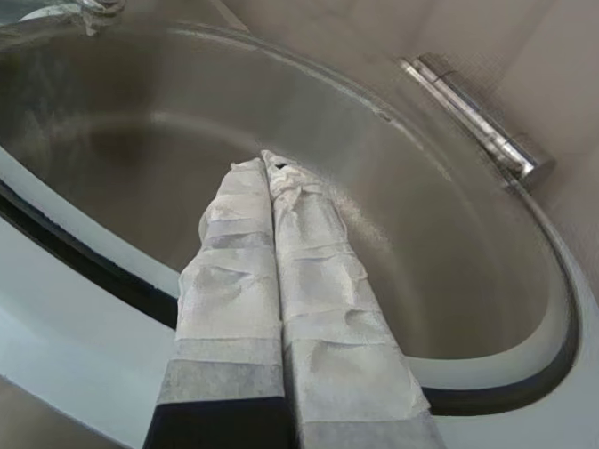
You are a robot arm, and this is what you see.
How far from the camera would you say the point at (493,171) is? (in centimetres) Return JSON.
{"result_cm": 34.9}
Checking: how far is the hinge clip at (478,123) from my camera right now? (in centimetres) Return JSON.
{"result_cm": 37.0}
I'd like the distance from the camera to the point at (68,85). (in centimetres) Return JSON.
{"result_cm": 33.6}
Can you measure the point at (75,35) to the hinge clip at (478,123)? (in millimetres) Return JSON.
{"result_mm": 254}
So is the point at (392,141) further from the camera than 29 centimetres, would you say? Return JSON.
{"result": true}
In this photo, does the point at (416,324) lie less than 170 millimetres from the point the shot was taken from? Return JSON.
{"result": false}
